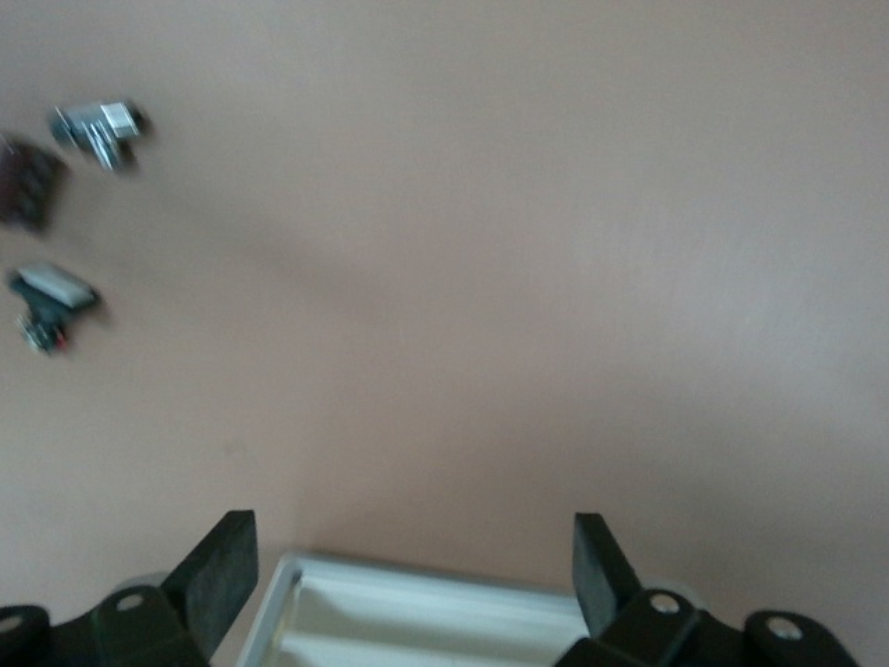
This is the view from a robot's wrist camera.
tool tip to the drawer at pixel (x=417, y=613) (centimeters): 34.1
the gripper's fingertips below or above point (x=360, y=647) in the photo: above
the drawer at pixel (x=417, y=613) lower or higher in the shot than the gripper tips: lower
